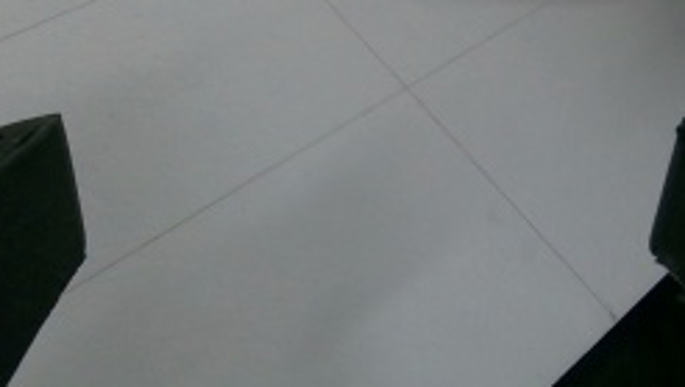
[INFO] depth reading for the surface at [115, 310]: 173 mm.
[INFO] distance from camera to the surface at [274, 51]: 224 mm.
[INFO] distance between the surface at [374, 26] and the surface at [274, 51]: 42 mm.
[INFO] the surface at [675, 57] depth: 257 mm.
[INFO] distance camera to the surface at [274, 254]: 189 mm.
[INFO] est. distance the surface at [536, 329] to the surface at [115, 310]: 129 mm.
